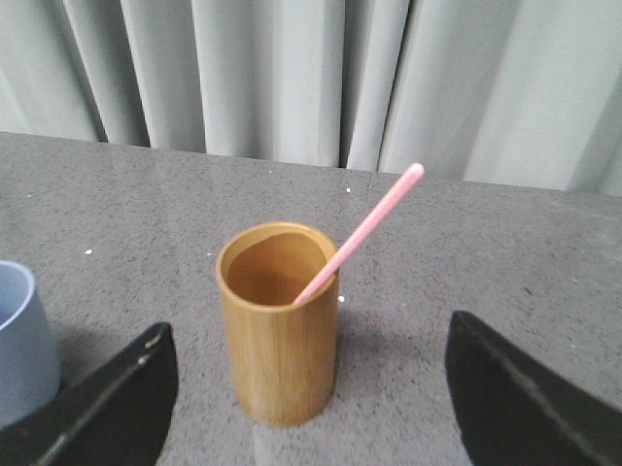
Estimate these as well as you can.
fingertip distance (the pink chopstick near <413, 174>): 0.145 metres
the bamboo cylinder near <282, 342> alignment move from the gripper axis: 0.020 metres left, 0.099 metres down
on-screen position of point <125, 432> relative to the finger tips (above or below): below
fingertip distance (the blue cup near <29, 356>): 0.283 metres
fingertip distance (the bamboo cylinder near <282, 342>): 0.179 metres
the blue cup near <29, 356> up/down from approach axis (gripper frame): 0.125 metres down
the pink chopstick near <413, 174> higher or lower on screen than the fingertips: higher
